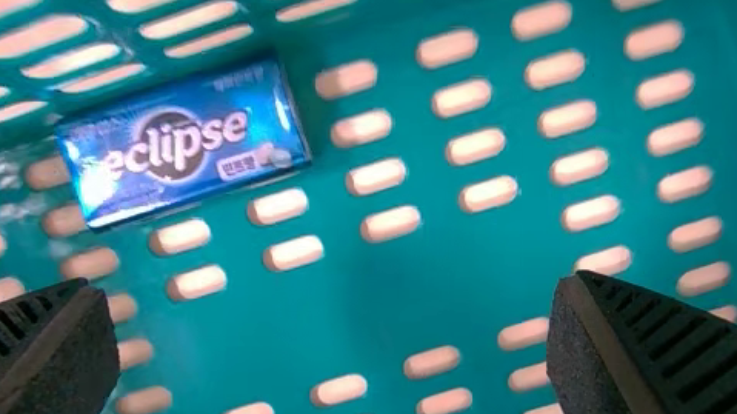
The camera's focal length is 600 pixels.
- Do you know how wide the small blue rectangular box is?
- 3.7 centimetres
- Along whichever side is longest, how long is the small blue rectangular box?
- 7.6 centimetres
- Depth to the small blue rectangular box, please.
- 19.2 centimetres
